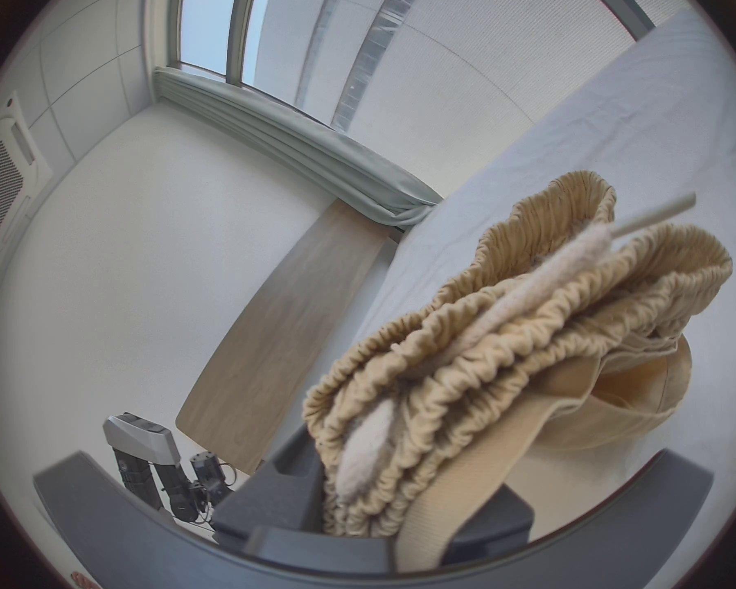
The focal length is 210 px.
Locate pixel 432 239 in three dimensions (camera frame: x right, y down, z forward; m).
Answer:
(0.252, -0.217, 0.798)

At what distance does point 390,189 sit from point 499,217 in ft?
2.413

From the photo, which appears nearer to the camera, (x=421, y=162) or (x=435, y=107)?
(x=435, y=107)

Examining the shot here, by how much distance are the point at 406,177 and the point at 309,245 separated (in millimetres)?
628

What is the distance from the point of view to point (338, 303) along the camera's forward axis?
1020 mm

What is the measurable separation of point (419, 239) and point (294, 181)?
2.811 feet

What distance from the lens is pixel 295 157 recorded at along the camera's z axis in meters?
1.045

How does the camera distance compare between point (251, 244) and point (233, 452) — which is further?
point (251, 244)

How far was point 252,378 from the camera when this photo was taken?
78.5 cm

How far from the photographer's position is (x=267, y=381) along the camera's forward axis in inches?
31.59

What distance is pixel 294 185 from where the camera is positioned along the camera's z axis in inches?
46.24

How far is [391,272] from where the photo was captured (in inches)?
40.60

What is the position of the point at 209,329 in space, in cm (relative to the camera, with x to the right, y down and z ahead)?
(-69.4, 15.8, 79.4)

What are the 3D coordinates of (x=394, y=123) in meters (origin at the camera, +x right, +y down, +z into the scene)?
(0.144, -0.931, 0.954)

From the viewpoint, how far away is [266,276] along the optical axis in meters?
0.960

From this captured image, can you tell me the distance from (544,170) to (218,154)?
5.467 feet

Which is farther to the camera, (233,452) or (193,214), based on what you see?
(193,214)

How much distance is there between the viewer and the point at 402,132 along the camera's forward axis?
38.19 inches

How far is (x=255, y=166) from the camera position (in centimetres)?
112.0

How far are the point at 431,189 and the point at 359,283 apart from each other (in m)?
0.648

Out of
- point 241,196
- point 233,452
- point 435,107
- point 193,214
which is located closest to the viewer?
point 233,452

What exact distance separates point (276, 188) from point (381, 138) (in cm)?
68.4

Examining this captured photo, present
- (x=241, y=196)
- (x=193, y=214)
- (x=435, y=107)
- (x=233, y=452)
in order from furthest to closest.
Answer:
(x=241, y=196) > (x=193, y=214) > (x=435, y=107) > (x=233, y=452)
